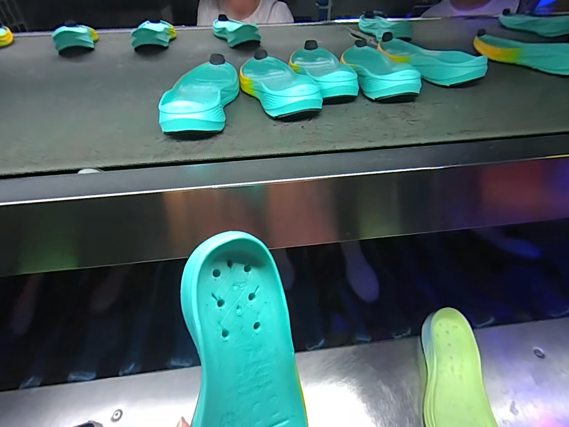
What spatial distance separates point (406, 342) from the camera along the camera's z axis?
59.7 cm

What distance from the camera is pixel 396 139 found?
0.345 m

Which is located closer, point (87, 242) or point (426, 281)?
point (87, 242)

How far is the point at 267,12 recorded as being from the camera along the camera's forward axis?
1.289m

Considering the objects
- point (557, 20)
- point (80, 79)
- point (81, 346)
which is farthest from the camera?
point (557, 20)

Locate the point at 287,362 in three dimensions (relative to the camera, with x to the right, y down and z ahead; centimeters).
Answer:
(0.2, 11.5, 22.7)

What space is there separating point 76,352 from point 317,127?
664mm

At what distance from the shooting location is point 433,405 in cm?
48.6

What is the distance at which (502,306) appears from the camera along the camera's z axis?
676mm

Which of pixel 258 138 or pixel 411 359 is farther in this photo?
pixel 411 359

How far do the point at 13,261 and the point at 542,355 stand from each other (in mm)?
994

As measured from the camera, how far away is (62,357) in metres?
0.612

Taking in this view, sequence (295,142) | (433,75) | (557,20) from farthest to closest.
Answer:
(557,20), (433,75), (295,142)

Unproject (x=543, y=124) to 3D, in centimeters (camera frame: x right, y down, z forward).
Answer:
(33.3, -11.4, 37.7)

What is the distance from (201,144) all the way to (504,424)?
638 millimetres

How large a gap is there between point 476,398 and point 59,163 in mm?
692

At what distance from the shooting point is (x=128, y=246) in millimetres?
621

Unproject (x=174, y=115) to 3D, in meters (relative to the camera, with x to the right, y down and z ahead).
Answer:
(-0.120, -0.107, 0.321)

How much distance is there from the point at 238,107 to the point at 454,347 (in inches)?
22.66

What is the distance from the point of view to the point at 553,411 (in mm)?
498

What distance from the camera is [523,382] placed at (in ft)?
1.718

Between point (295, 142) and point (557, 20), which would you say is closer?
point (295, 142)

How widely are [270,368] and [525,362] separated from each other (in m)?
0.602
